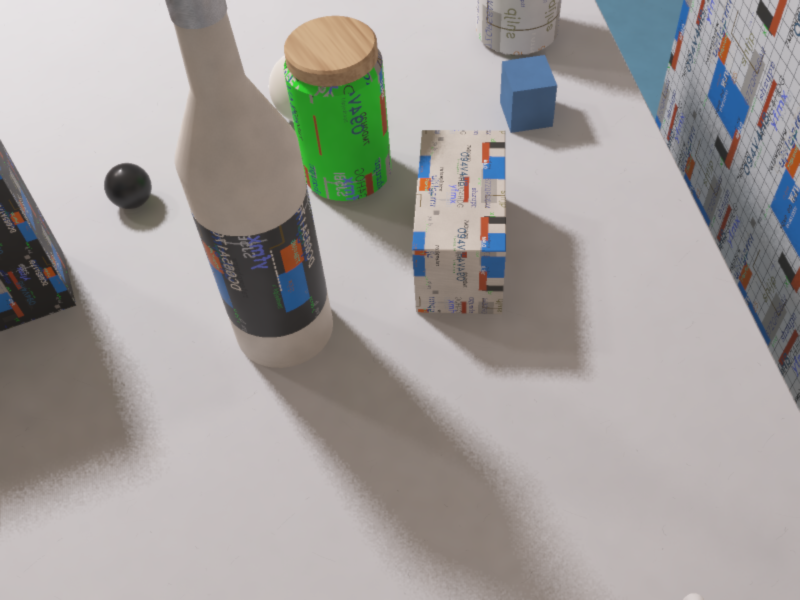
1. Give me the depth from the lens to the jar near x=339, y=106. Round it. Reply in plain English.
The jar near x=339, y=106 lies at roughly 67 centimeters from the camera.
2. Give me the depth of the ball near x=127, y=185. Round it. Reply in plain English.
The ball near x=127, y=185 lies at roughly 74 centimeters from the camera.
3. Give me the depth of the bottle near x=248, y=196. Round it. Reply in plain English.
The bottle near x=248, y=196 lies at roughly 51 centimeters from the camera.
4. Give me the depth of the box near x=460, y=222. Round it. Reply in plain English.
The box near x=460, y=222 lies at roughly 64 centimeters from the camera.
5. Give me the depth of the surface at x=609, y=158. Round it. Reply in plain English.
The surface at x=609, y=158 lies at roughly 77 centimeters from the camera.
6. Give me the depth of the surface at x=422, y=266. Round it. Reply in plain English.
The surface at x=422, y=266 lies at roughly 64 centimeters from the camera.
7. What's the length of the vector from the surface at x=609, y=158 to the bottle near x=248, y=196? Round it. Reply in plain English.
The estimated distance from the bottle near x=248, y=196 to the surface at x=609, y=158 is 38 centimeters.
